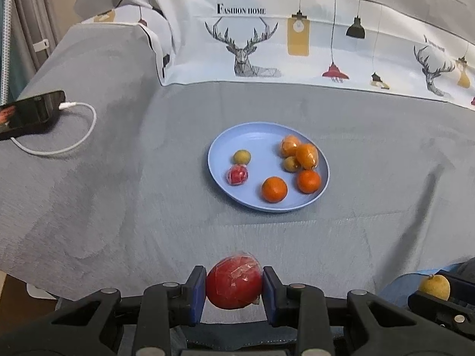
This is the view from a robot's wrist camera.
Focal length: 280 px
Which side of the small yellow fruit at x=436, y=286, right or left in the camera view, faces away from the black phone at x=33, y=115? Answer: right
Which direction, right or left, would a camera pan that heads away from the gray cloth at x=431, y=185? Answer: left
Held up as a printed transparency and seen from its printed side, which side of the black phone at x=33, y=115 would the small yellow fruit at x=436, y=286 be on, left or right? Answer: right
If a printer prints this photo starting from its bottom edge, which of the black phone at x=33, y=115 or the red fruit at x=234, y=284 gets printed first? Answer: the red fruit
